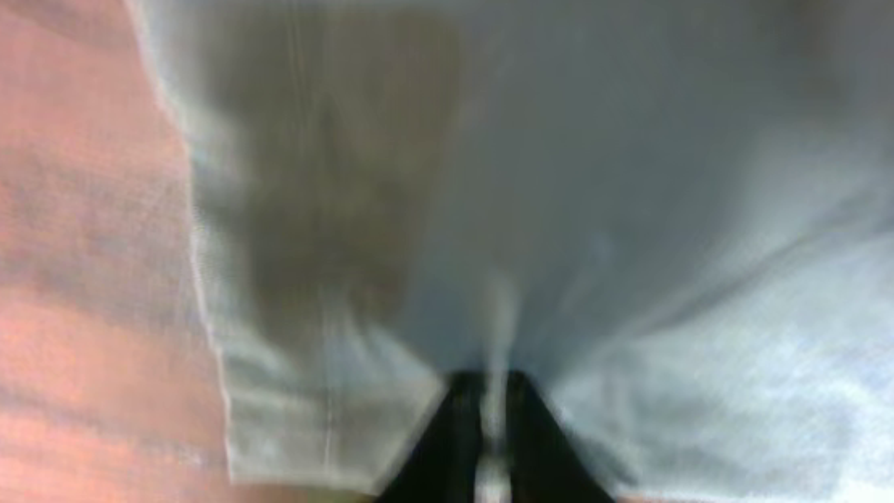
### Looking at this frame, how far are the fingertips from the cloth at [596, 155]?
a. 5.0 centimetres b. 21.8 centimetres c. 10.4 centimetres d. 2.4 centimetres
a. 5.0 centimetres

